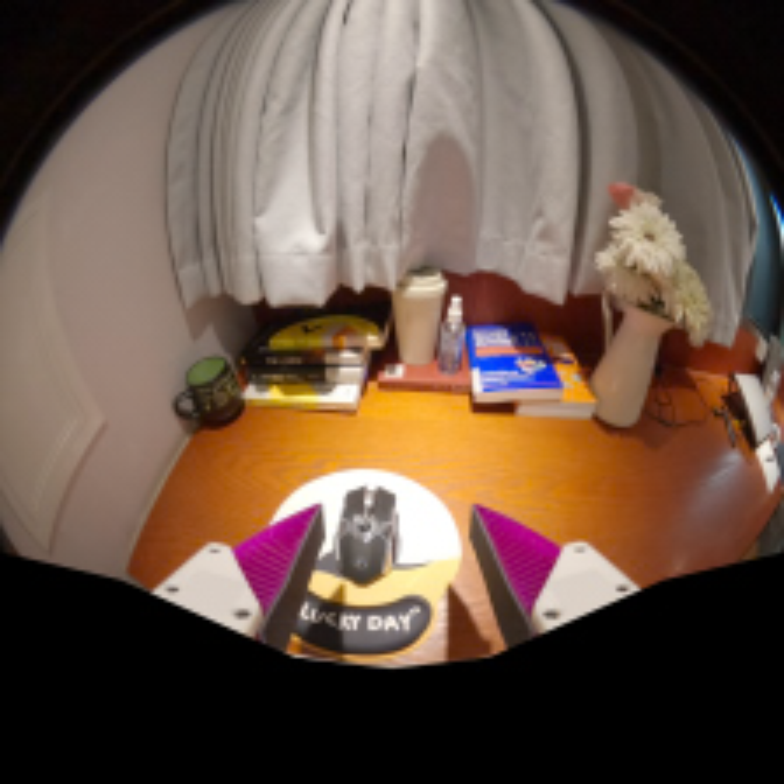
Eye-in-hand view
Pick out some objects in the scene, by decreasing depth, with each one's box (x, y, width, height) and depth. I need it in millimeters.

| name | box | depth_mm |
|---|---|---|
| red book | [378, 350, 94, 42] | 527 |
| black book | [242, 346, 126, 25] | 526 |
| black book | [248, 364, 116, 21] | 522 |
| blue book | [466, 322, 98, 80] | 497 |
| clear spray bottle | [438, 294, 28, 80] | 472 |
| white travel cup | [392, 266, 56, 98] | 461 |
| orange book | [514, 332, 81, 88] | 443 |
| dark mug | [172, 357, 73, 70] | 436 |
| white flower vase | [588, 304, 84, 123] | 400 |
| black computer mouse | [336, 486, 63, 98] | 307 |
| white flower | [595, 245, 63, 59] | 302 |
| mouse pad | [273, 469, 189, 193] | 241 |

